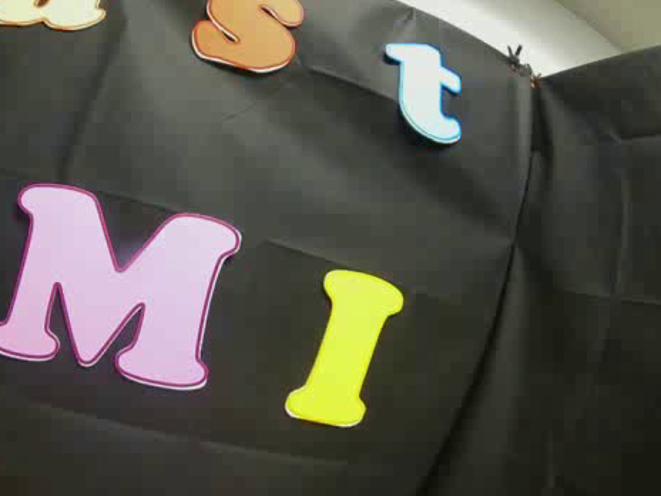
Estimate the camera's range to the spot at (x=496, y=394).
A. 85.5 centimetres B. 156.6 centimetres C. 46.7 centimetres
A. 85.5 centimetres
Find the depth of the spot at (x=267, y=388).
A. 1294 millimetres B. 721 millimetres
B. 721 millimetres
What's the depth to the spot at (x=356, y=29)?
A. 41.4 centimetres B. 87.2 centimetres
B. 87.2 centimetres
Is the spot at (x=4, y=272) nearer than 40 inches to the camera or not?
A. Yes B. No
A. Yes
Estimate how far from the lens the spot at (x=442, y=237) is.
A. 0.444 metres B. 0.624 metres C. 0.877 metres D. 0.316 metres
C. 0.877 metres
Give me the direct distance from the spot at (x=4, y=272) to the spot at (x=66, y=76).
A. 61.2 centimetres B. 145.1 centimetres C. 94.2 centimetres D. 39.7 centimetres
D. 39.7 centimetres
